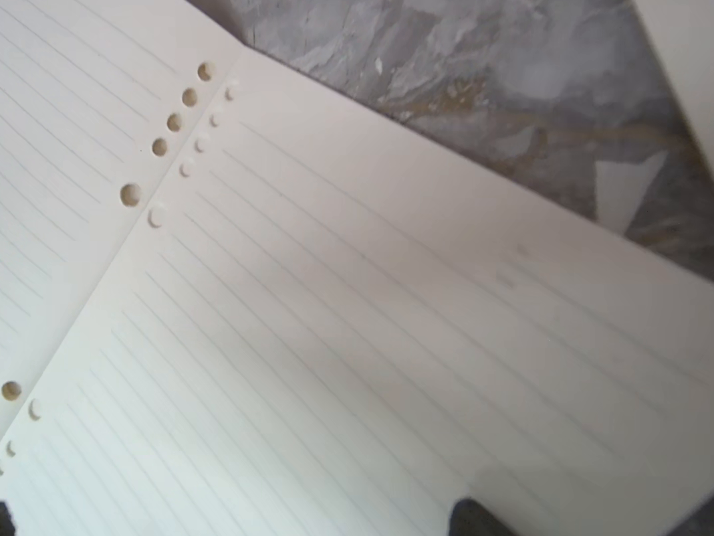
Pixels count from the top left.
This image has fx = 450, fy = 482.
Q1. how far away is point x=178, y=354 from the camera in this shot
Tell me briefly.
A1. Point x=178, y=354 lies at roughly 13.5 centimetres from the camera.

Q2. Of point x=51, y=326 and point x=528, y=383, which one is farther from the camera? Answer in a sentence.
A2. Between point x=528, y=383 and point x=51, y=326, the greater distance from the camera belongs to point x=51, y=326.

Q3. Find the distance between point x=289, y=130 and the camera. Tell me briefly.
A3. In camera coordinates, point x=289, y=130 has a depth of 13.8 centimetres.

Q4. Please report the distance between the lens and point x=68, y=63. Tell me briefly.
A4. The z-distance from the camera to point x=68, y=63 is 14.5 centimetres.

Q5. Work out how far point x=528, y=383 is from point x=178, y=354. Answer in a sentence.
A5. The real-world distance between point x=528, y=383 and point x=178, y=354 is approximately 9.5 centimetres.

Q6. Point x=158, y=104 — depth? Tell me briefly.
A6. Point x=158, y=104 lies at roughly 14.3 centimetres from the camera.

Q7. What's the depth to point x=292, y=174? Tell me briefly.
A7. The camera's distance to point x=292, y=174 comes out to 13.5 centimetres.

